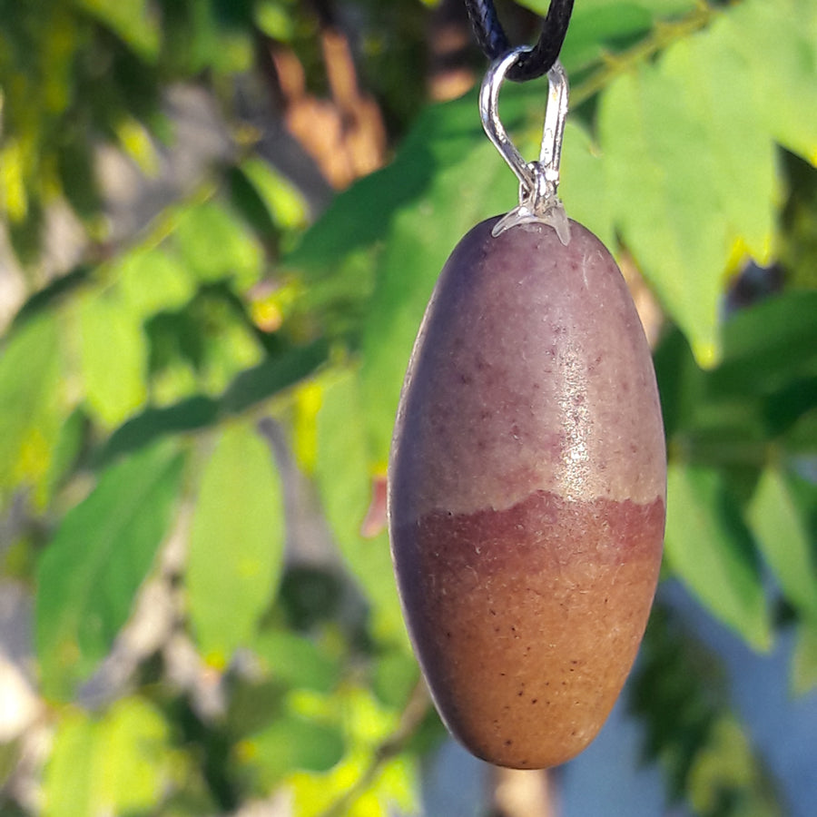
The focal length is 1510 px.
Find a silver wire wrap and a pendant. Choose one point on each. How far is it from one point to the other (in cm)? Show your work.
Silver wire wrap: pixel (550, 150), depth: about 9.1 cm
Pendant: pixel (529, 474), depth: about 8.8 cm
Offset in the image plane: about 2.0 cm
Depth offset = 9.1 - 8.8 = 0.3 cm
Straight-line distance = sqrt(offset in the image plane^2 + depth offset^2) = sqrt(2.0^2 + 0.3^2) = 2.0 cm
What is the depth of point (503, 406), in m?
0.089
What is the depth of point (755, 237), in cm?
11.4
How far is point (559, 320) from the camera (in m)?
0.090
